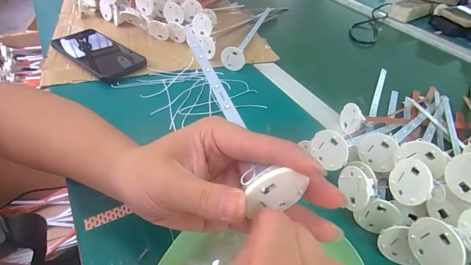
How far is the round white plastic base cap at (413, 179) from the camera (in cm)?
23.2
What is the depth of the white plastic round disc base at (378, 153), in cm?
27.1
